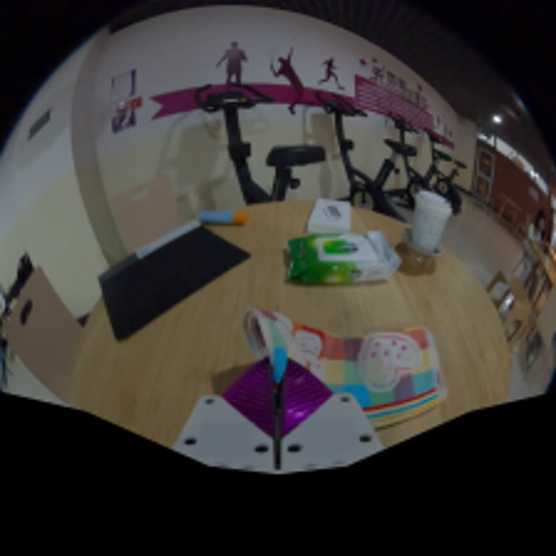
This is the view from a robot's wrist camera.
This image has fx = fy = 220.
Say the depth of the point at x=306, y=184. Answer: 228 cm
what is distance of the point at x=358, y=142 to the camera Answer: 222 cm
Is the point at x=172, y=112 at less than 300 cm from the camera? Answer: yep
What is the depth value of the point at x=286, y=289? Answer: 39 cm
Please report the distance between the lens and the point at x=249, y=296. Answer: 37 cm
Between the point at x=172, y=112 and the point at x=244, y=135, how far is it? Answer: 70 cm
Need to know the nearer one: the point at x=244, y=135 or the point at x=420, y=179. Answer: the point at x=244, y=135
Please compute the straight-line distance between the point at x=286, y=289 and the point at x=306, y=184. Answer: 219 cm
